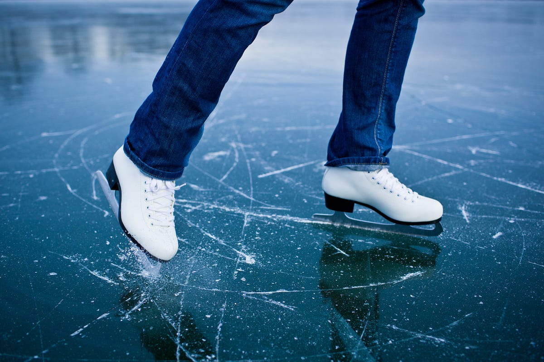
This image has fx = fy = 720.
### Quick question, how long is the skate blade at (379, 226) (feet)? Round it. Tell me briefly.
I'd guess 1 foot.

